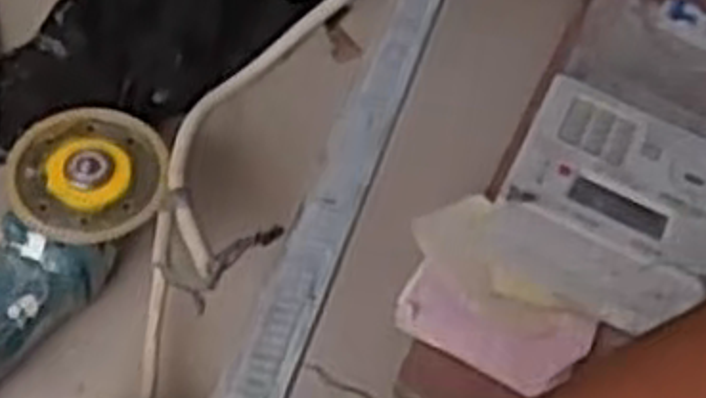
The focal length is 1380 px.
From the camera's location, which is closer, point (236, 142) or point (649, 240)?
point (649, 240)

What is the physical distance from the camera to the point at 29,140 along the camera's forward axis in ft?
2.77

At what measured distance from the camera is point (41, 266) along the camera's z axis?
0.82 meters

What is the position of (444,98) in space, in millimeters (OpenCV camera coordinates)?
(61, -67, 928)

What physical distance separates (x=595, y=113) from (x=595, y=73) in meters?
0.05

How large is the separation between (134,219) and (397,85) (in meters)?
0.20

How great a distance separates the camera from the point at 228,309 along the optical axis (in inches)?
30.74

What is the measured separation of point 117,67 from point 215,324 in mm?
274

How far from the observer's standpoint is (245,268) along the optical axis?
778 millimetres

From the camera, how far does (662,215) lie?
836mm

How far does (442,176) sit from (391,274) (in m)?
0.09

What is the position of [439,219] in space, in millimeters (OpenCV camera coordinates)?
(54, 12, 884)

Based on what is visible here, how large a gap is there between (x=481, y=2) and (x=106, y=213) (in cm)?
29.2

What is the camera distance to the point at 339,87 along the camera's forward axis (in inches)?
40.91

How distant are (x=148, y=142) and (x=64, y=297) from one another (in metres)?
0.11

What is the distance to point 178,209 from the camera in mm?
801

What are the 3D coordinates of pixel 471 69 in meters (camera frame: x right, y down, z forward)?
(0.080, -0.087, 0.936)

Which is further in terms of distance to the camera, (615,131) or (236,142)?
(236,142)

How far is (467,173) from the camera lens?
0.94m

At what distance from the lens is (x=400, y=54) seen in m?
0.72
